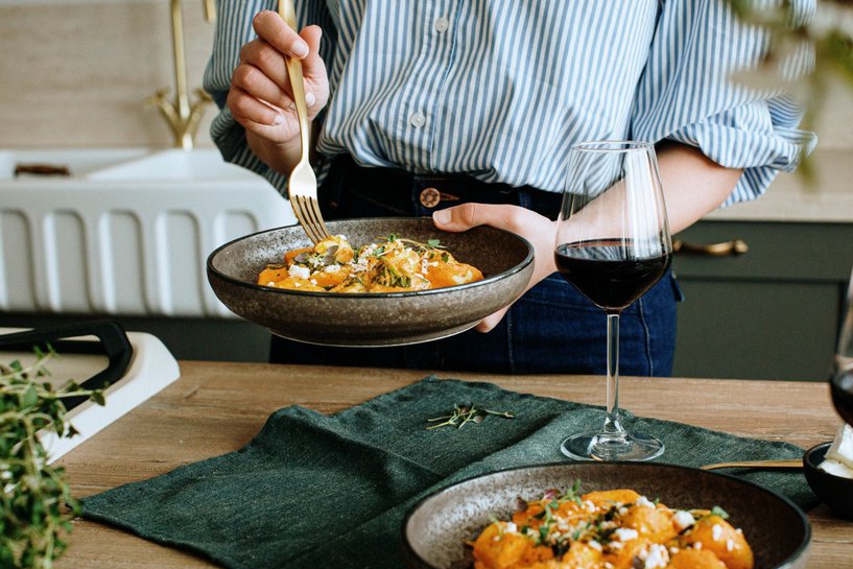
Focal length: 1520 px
How wide should I open the fingers to get around the second wine glass located at column 614, row 264? 7.6cm
What is the maximum extent of the second wine glass located at column 614, row 264? 22.0cm
What's the camera's distance to the gold spoon? 104.3cm
